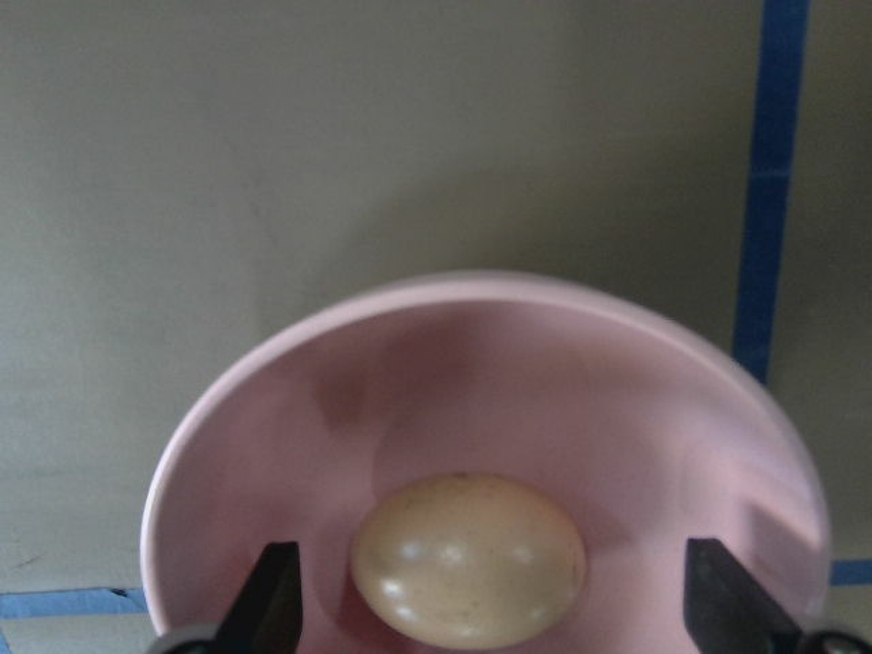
How much should the claw move across and up or down to aim at the egg at pixel (469, 555)? Reply in plain English.
That's 0.5 cm left and 0.5 cm up.
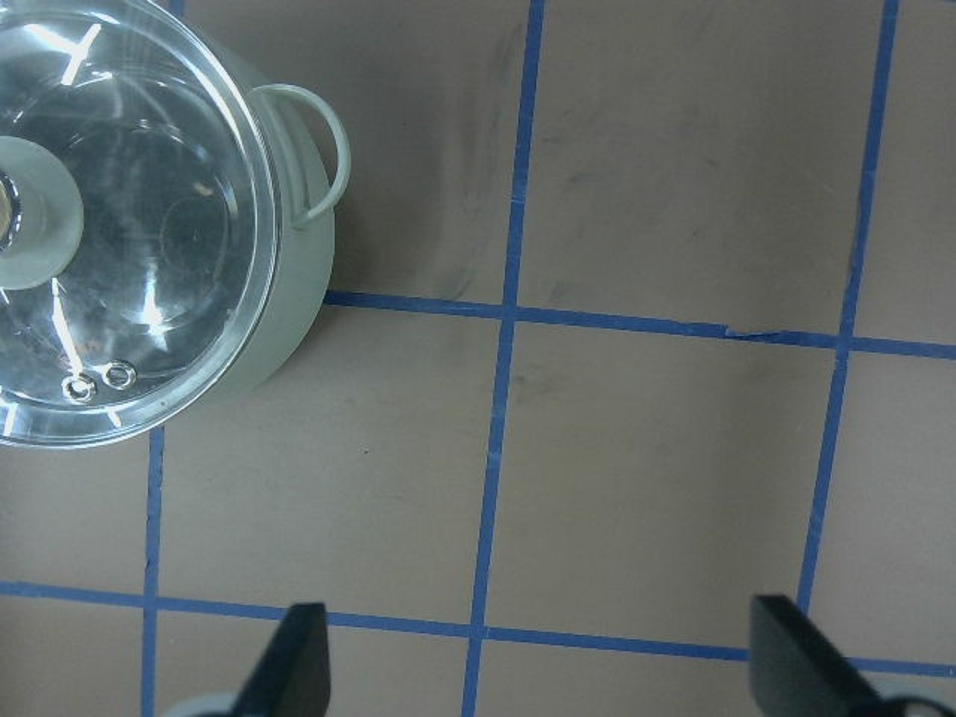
How much should the claw move across and up or down to aim at the lid at pixel (151, 286)? Reply in plain English.
That's 20.7 cm left and 7.8 cm up.
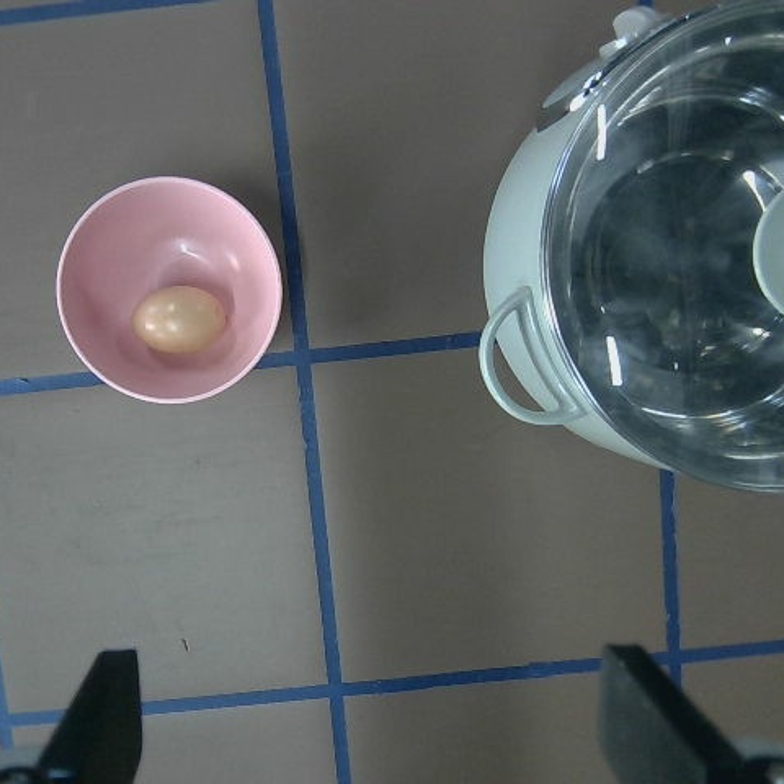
How much should the claw move across and up or down to aim at the pot at pixel (518, 278)? Reply in plain English.
That's 10.0 cm right and 9.3 cm up.
